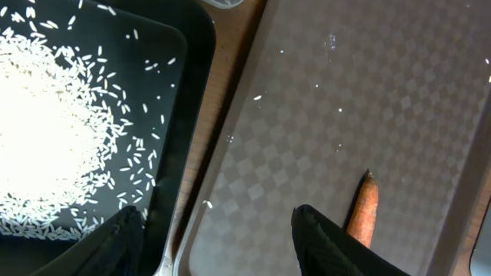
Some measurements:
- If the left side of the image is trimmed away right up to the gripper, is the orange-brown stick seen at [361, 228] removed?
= no
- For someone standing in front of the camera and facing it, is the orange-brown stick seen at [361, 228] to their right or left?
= left
